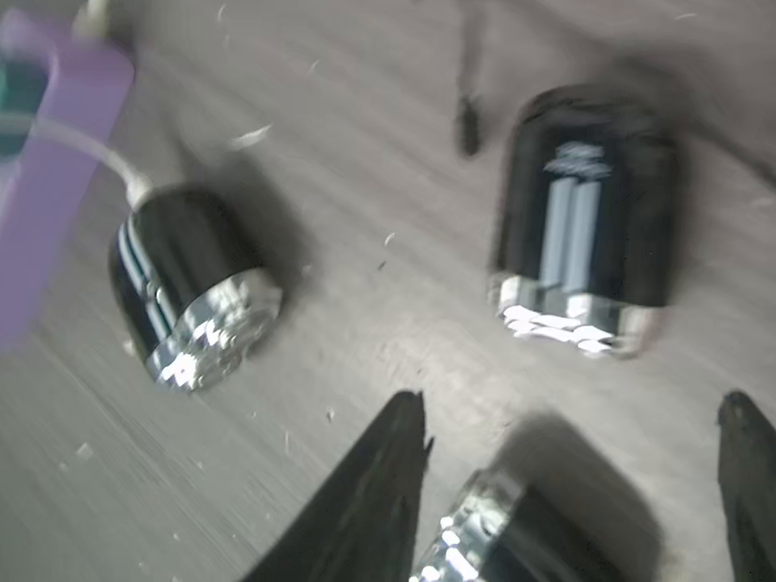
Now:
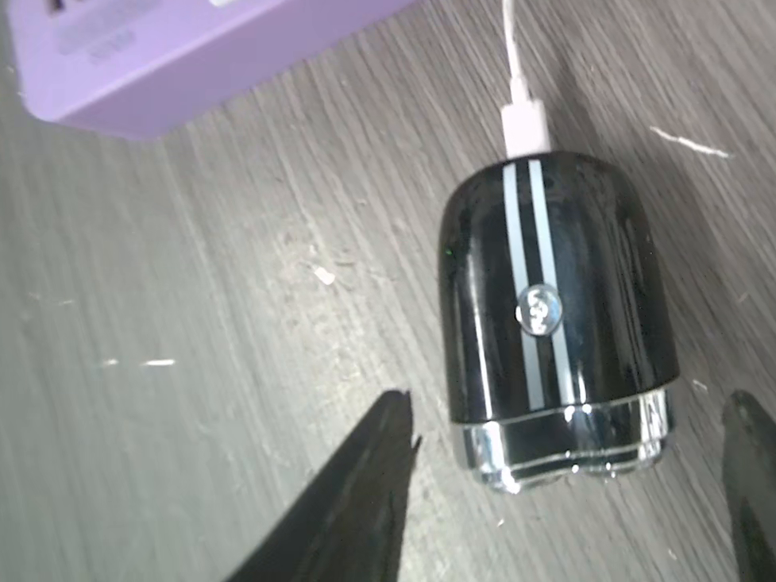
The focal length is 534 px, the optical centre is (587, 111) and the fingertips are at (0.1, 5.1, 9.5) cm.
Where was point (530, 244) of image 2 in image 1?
[135, 259]
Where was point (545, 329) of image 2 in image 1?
[154, 296]
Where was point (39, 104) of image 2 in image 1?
out of view
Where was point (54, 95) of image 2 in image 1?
out of view
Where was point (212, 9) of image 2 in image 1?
out of view
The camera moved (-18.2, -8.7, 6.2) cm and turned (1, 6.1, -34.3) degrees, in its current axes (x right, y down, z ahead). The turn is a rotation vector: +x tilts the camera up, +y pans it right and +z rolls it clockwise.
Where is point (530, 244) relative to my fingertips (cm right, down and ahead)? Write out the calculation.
In image 1: (135, 259)
Lens distortion: small
Corrected for the turn = (135, 259) rotated by (-1, -6.1, 34.3) degrees = (21, -45)
Disparity in x = 21 - 530 = -509 px
Pixels from centre = 21 - 587 = -566 px
Depth = (focal length × move right - pixels from centre × move ahead) / disparity = (534 × (-18.2) - (-566) × 6.2) / (-509) = (-9718.8 - (-3509.2)) / (-509) = -6209.6 / (-509) = 12.2 cm
Right of the camera ≈ -1.3 cm
Down from the camera ≈ 2.8 cm
From the fingertips = (right, down, depth) - fingertips = (-1.3, 2.8, 12.2) - (0.1, 5.1, 9.5) = (-1.4, -2.3, 2.7) cm
Between the fingers? no
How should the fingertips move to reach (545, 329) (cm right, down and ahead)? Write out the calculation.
In image 1: (154, 296)
Lens distortion: small
Corrected for the turn = (154, 296) rotated by (-1, -6.1, 34.3) degrees = (15, 1)
Disparity in x = 15 - 545 = -530 px
Pixels from centre = 15 - 587 = -572 px
Depth = (focal length × move right - pixels from centre × move ahead) / disparity = (534 × (-18.2) - (-572) × 6.2) / (-530) = (-9718.8 - (-3546.4)) / (-530) = -6172.4 / (-530) = 11.6 cm
Right of the camera ≈ -0.9 cm
Down from the camera ≈ 4.4 cm
From the fingertips = (right, down, depth) - fingertips = (-0.9, 4.4, 11.6) - (0.1, 5.1, 9.5) = (-1.0, -0.7, 2.1) cm
Between the fingers? no
